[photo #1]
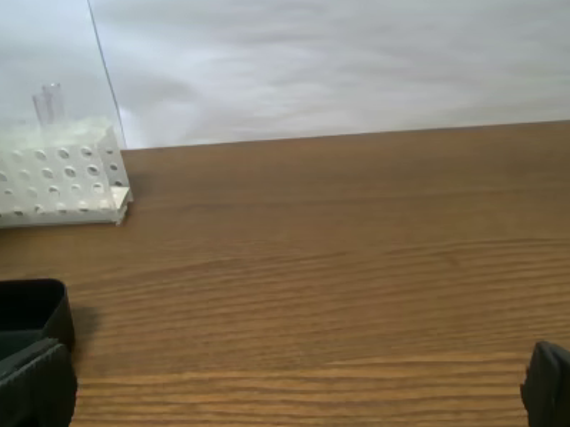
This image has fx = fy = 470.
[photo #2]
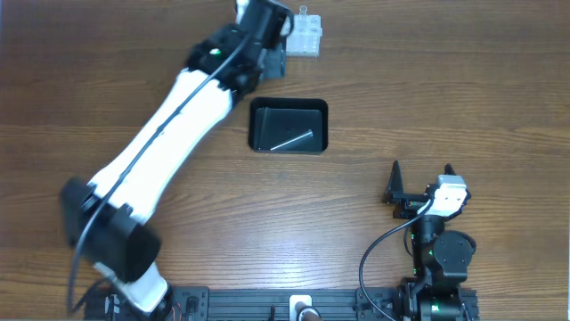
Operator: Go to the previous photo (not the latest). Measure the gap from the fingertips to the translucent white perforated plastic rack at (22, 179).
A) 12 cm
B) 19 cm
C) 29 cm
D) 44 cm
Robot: D
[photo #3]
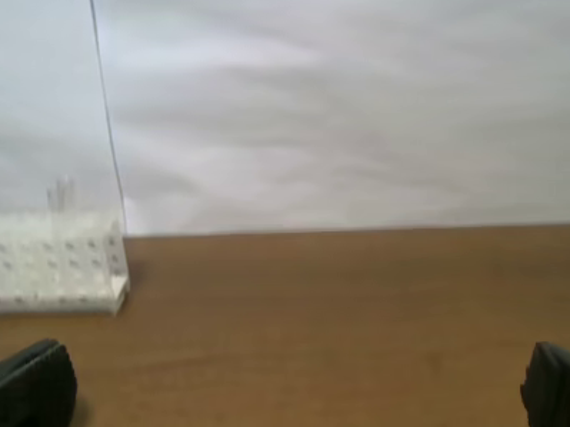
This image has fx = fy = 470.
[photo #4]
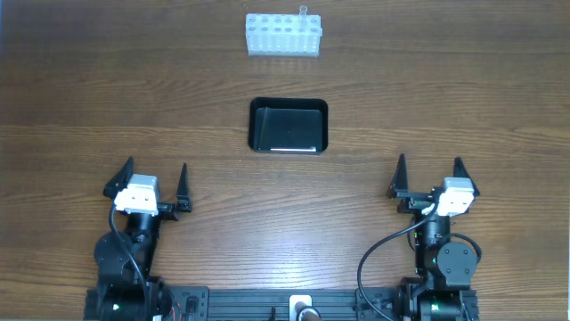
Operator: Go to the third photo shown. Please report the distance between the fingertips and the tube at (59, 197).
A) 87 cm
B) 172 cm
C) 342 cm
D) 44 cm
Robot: D
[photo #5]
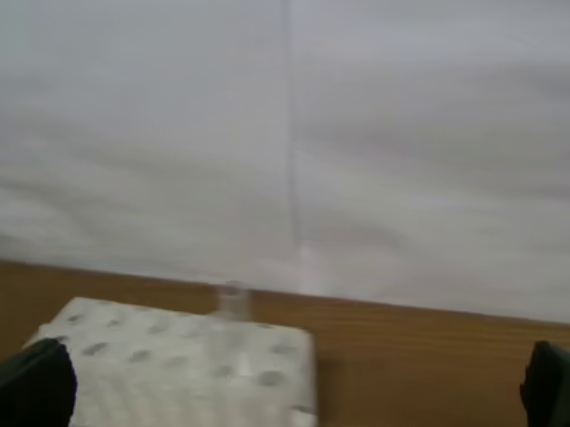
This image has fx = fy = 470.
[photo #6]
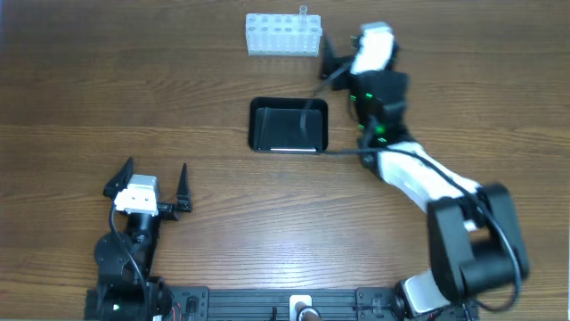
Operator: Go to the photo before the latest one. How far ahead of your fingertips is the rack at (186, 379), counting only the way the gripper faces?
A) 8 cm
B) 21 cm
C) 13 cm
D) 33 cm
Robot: C
